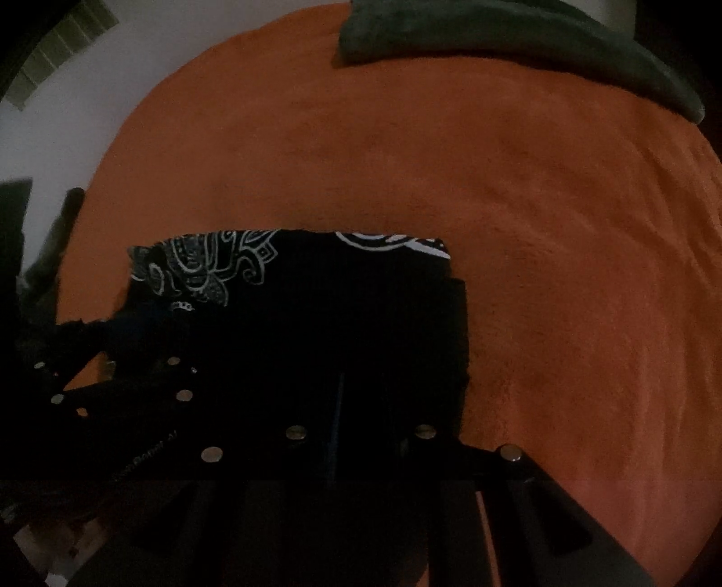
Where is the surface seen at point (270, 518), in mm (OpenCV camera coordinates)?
(-21, 50, 49)

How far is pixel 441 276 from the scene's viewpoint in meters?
0.14

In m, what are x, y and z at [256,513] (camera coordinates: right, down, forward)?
(-0.025, 0.050, 0.050)

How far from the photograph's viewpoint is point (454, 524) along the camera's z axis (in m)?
0.05

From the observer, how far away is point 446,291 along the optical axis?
13.7cm

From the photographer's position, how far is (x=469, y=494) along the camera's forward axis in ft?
0.18

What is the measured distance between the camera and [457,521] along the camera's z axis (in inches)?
1.85

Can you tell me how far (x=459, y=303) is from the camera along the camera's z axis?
0.448ft

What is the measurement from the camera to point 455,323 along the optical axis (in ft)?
0.44

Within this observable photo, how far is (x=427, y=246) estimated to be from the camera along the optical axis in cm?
14.0

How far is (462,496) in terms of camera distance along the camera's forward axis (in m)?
0.06
